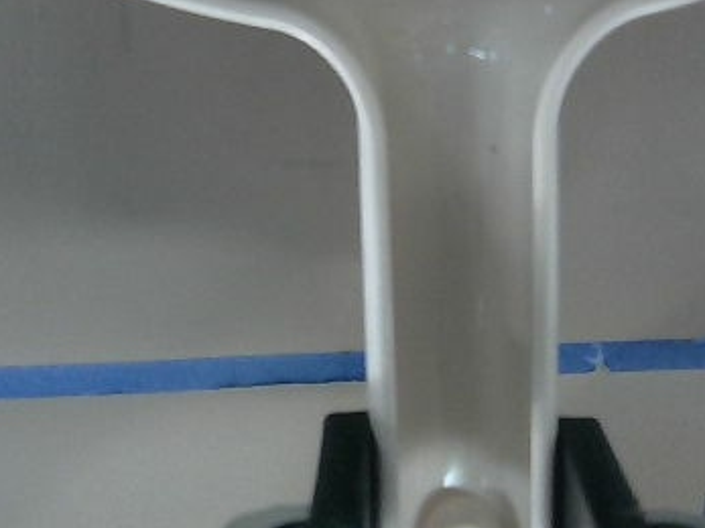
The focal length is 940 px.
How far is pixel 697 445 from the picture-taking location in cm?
25.0

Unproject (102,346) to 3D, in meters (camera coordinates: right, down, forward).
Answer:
(-0.063, 0.021, 0.240)

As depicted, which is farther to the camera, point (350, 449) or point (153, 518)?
point (153, 518)

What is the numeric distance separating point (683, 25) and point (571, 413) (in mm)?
102

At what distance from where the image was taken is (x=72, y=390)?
0.24 m

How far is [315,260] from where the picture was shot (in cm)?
23.1

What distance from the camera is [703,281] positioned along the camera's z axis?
0.764 feet

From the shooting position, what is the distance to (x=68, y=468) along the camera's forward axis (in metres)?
0.25

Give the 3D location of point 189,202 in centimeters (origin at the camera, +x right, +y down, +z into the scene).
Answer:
(-3.9, -1.5, 22.6)

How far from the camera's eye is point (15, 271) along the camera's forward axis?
0.763 ft

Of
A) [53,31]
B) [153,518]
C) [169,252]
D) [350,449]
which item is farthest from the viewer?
[153,518]

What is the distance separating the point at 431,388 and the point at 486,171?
0.119 ft

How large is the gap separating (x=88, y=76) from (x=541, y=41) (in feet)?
0.37

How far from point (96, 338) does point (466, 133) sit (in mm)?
129

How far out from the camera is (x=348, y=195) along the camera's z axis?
0.23m

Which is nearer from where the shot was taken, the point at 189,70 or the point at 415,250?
the point at 415,250

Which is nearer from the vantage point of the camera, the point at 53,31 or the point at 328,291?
the point at 53,31

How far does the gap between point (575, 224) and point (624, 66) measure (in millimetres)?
39

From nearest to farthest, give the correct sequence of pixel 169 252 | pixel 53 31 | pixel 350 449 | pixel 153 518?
1. pixel 350 449
2. pixel 53 31
3. pixel 169 252
4. pixel 153 518

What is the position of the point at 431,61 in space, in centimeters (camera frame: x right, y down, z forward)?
(1.2, -3.2, 14.7)

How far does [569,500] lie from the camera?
0.443 feet

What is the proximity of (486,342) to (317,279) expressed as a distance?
8.8 cm

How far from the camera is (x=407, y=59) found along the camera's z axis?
14.7 centimetres
